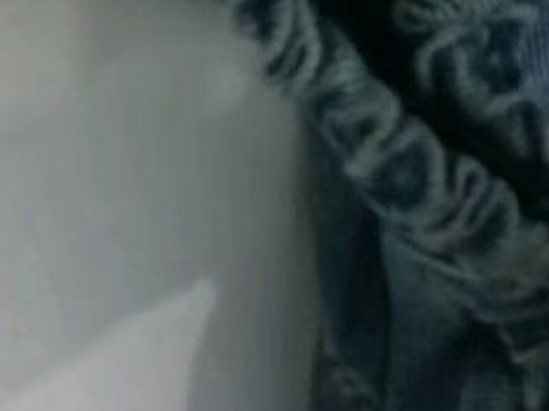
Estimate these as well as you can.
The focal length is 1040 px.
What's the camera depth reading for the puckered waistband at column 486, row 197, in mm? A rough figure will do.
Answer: about 120 mm
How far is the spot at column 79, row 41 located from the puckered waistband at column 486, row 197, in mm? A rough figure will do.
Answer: about 57 mm
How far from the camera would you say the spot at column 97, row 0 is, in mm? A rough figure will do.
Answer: about 137 mm
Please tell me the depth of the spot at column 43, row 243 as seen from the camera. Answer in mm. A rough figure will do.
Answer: about 148 mm
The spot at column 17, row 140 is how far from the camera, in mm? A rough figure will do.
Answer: about 138 mm
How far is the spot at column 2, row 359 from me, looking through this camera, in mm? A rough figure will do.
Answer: about 152 mm
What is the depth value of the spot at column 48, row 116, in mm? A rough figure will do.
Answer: about 140 mm
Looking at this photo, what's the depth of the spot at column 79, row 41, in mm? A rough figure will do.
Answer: about 138 mm
